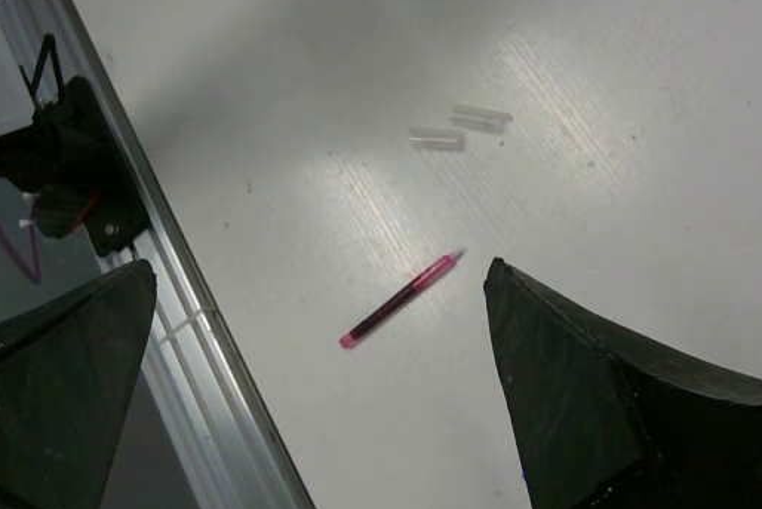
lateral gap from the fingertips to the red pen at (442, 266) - right by 3 inches
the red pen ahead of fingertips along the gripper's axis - 6 inches
